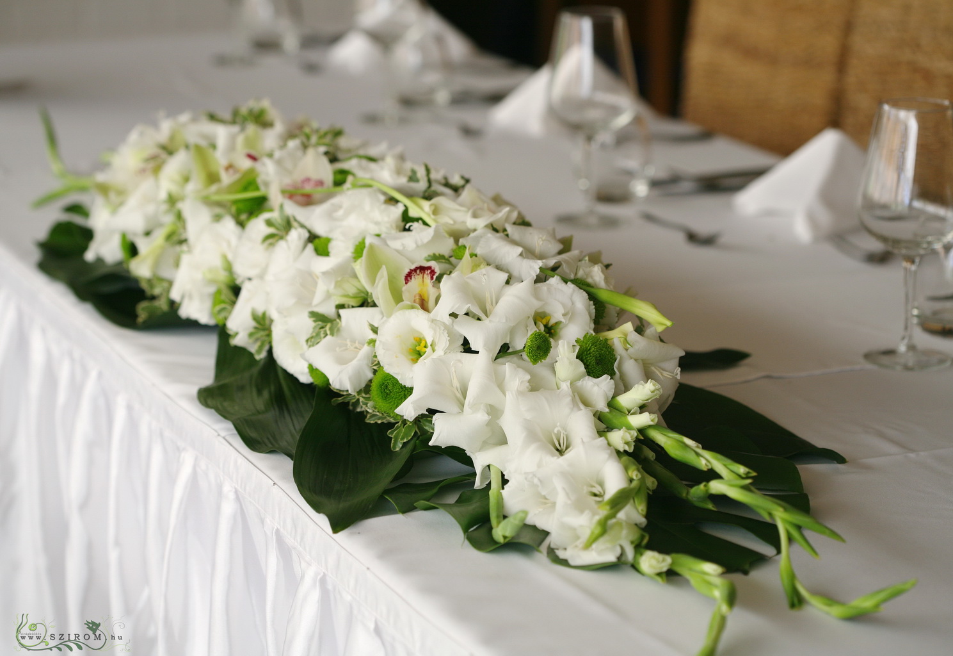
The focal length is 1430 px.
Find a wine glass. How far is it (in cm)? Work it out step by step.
Pixel: (592, 89)
Endpoints: (592, 7), (592, 226)
Span in pixels = 226 − 7 = 219 px
Physical span ≈ 19.4 cm
Depth = focal length × physical span / span in pixels = 1430 × 19.4 / 219 = 126.7 cm
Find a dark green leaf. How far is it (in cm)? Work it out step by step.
Pixel: (736, 418)
Endpoints: (672, 400), (844, 460)
Span in pixels = √((844 − 672)² + (460 − 400)²) = 182 px
Physical span ≈ 11.2 cm
Depth = focal length × physical span / span in pixels = 1430 × 11.2 / 182 = 88.0 cm
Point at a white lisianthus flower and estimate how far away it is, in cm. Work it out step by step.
Pixel: (204, 269)
Endpoints: (185, 318), (225, 216)
Span in pixels = √((225 − 185)² + (318 − 216)²) = 110 px
Physical span ≈ 7.5 cm
Depth = focal length × physical span / span in pixels = 1430 × 7.5 / 110 = 97.5 cm
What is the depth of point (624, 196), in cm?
136.4
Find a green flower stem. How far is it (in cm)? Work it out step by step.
Pixel: (826, 601)
Endpoints: (781, 571), (882, 608)
Span in pixels = √((882 − 781)² + (608 − 571)²) = 108 px
Physical span ≈ 5.5 cm
Depth = focal length × physical span / span in pixels = 1430 × 5.5 / 108 = 72.8 cm
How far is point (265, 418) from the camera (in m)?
0.89
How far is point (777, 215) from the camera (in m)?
1.30
